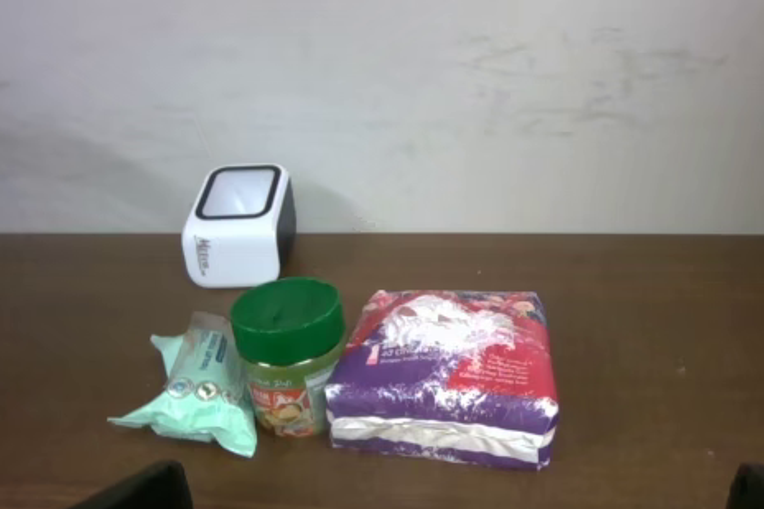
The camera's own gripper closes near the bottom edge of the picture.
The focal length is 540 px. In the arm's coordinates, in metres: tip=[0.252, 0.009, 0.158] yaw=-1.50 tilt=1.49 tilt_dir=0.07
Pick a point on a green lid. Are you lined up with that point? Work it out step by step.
Green lid: pixel (287, 318)
Where the gripper would land if lowered vertically: below the image
Error right in the image: about -0.100 m
Error up in the image: about 0.199 m
Image right, in the arm's axes = (cos(yaw), sin(yaw)) = (cos(-1.50), sin(-1.50)) = (0.071, -0.997)
Image up, in the arm's axes = (-sin(yaw), cos(yaw)) = (0.997, 0.071)
Move = error right * image right + error up * image up = -0.100 * (0.071, -0.997) + 0.199 * (0.997, 0.071) = (0.191, 0.114) m
Target = tip + move = (0.252, 0.009) + (0.191, 0.114) = (0.443, 0.123) m
Distance to move = sqrt(0.191^2 + 0.114^2) = 0.222 m
Lined up (within 0.02 m)? 0.222 >= 0.02, so no
